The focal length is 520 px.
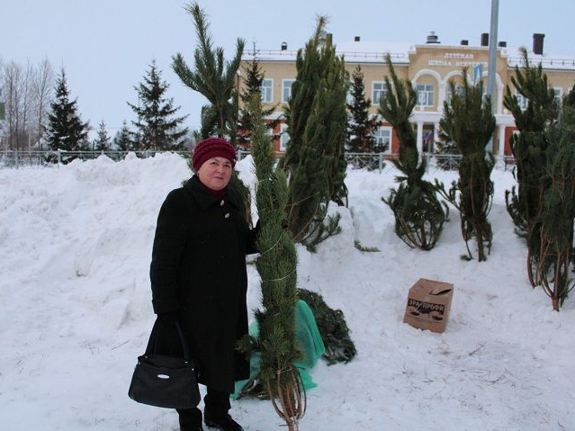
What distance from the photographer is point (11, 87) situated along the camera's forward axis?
42902mm

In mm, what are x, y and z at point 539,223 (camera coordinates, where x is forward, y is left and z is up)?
(6054, -2890, -93)

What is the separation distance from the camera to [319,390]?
13.9ft

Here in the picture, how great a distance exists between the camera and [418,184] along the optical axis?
7.36m

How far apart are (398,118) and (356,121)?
22308 millimetres

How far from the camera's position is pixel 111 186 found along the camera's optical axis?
997 cm

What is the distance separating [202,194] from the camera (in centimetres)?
323

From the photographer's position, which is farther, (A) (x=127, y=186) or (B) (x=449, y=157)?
(B) (x=449, y=157)

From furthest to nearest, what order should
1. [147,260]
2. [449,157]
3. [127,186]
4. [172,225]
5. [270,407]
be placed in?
[449,157] → [127,186] → [147,260] → [270,407] → [172,225]

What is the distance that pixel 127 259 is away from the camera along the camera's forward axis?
662 cm

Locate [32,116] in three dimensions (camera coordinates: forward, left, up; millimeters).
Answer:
(46188, 22698, 8824)

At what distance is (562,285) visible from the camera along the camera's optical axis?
568cm

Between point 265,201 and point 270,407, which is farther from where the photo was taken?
point 270,407

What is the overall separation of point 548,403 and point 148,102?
92.0 ft

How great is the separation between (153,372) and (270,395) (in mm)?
722

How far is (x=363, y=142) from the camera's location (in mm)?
29254

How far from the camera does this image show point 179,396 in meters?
3.01

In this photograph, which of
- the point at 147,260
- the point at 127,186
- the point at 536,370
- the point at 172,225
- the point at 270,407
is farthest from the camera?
the point at 127,186

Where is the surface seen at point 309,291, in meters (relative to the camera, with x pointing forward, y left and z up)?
(5.67, -0.24, -0.82)

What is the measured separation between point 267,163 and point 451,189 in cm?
449

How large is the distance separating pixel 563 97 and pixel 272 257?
16.3 feet

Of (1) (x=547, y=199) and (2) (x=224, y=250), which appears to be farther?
(1) (x=547, y=199)

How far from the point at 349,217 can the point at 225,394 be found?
14.0ft
